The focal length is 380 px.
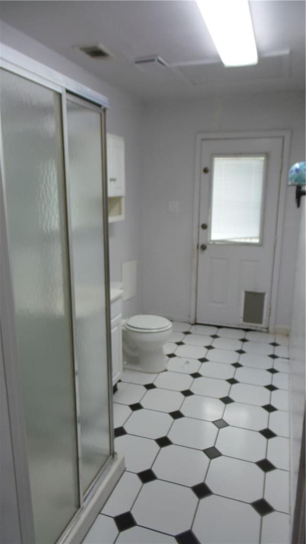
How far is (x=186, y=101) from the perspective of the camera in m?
4.19

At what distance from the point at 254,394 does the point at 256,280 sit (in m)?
1.57

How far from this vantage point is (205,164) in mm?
4254

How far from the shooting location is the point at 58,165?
145 centimetres

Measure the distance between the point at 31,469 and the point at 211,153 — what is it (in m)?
3.64

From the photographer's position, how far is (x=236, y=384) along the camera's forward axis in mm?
3250

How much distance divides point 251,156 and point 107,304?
2841mm

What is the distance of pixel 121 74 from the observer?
127 inches

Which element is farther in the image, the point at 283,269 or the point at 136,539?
the point at 283,269

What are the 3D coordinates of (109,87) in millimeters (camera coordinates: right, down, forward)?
(-404, -1710, 3500)

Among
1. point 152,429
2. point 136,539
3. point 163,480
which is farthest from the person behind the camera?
point 152,429

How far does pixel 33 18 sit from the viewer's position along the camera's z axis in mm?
2156

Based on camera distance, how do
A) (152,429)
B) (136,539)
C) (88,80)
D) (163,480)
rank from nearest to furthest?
1. (136,539)
2. (163,480)
3. (152,429)
4. (88,80)

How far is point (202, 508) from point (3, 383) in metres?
1.39

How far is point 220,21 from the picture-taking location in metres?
2.06

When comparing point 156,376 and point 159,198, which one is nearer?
point 156,376

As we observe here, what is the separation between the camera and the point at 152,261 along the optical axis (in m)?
4.69

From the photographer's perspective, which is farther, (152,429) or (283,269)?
(283,269)

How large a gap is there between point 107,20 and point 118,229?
2039 mm

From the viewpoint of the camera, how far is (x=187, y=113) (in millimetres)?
4223

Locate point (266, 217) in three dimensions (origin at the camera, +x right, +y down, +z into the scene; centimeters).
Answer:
(124, -60, 414)

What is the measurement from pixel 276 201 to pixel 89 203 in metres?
2.90

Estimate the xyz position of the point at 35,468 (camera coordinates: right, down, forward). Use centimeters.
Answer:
(-45, 76, 146)
